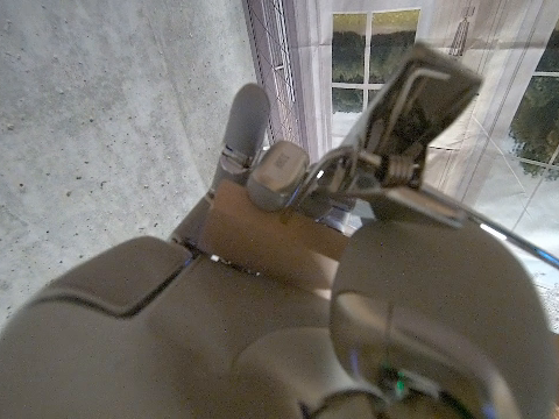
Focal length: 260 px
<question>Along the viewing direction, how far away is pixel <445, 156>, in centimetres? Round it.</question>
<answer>55 cm</answer>
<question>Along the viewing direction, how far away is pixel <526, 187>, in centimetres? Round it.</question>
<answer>47 cm</answer>
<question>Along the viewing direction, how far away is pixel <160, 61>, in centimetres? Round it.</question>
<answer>55 cm</answer>
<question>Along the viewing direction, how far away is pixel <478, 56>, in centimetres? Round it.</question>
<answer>44 cm</answer>
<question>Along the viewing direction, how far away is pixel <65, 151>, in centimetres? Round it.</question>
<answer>44 cm</answer>
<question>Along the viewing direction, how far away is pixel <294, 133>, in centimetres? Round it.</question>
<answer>75 cm</answer>
